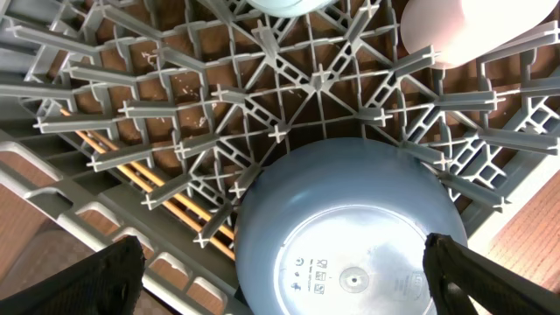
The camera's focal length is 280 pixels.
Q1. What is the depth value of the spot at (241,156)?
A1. approximately 29.2 cm

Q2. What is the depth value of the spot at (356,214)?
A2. approximately 19.5 cm

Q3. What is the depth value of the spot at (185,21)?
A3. approximately 28.2 cm

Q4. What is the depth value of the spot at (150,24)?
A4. approximately 28.5 cm

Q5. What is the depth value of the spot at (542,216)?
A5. approximately 28.5 cm

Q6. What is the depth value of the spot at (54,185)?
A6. approximately 24.9 cm

